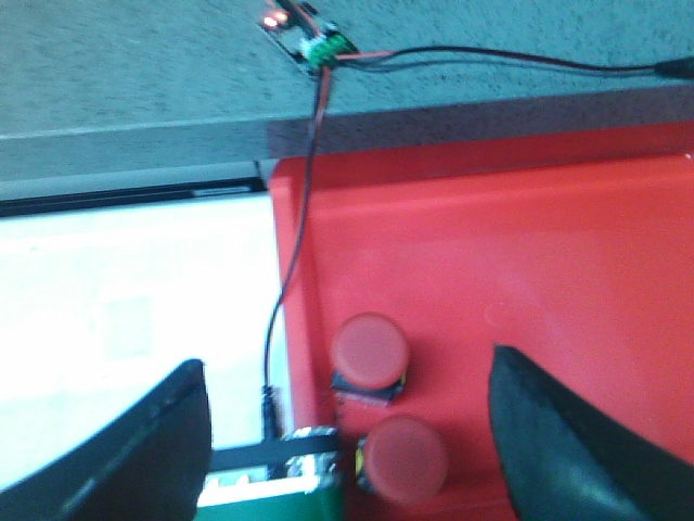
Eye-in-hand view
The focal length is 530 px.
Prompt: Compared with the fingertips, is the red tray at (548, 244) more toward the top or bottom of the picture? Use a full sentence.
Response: The red tray at (548, 244) is closer to the top edge than the fingertips.

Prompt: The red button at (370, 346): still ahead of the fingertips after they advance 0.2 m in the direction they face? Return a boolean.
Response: false

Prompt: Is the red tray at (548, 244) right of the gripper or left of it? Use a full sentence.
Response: The red tray at (548, 244) lies to the gripper's right.

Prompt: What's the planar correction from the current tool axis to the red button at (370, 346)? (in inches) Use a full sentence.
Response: The in-plane displacement from the gripper axis to the red button at (370, 346) amounts to 0.4 in right and 2.6 in down.

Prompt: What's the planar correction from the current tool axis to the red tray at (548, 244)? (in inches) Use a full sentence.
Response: To line the gripper up with the red tray at (548, 244) in its own frame, it should move 5.4 in right and 2.2 in down.

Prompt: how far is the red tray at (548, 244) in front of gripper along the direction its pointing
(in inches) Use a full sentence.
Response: Along where the gripper points, the separation between its tips and the red tray at (548, 244) is 9.9 in.

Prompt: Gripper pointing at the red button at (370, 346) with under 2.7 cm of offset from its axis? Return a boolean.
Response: false

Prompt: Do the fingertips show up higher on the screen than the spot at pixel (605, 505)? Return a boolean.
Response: True.

